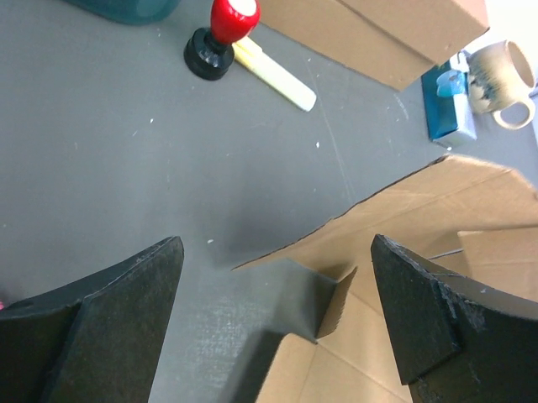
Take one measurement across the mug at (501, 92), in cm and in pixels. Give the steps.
True size ≈ 12.9 cm
Edge pixels: (501, 42), (501, 126)
Size in pixels = 126 − 42 = 84 px
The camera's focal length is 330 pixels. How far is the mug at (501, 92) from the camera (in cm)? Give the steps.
Depth = focal length × true size ÷ size in pixels = 330 × 12.9 ÷ 84 = 50.7 cm
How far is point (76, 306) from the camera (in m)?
0.07
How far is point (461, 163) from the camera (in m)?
0.15
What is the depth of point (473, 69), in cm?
49.2
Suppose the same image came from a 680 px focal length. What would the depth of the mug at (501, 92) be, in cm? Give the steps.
Depth = focal length × true size ÷ size in pixels = 680 × 12.9 ÷ 84 = 104.4 cm
